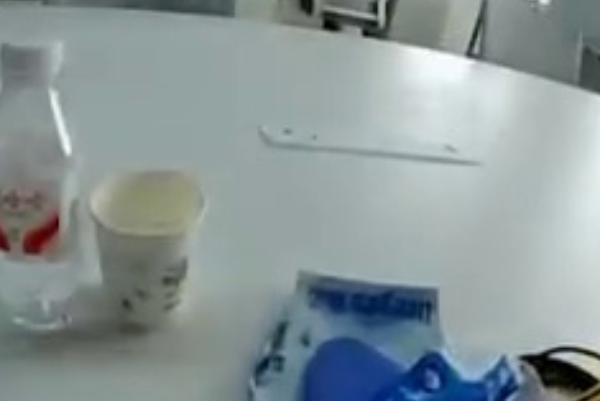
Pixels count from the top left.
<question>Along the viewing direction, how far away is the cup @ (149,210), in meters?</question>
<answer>0.318 meters</answer>
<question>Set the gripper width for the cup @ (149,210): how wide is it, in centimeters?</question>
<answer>5.2 centimeters</answer>
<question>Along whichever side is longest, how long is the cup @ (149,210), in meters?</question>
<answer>0.094 meters</answer>
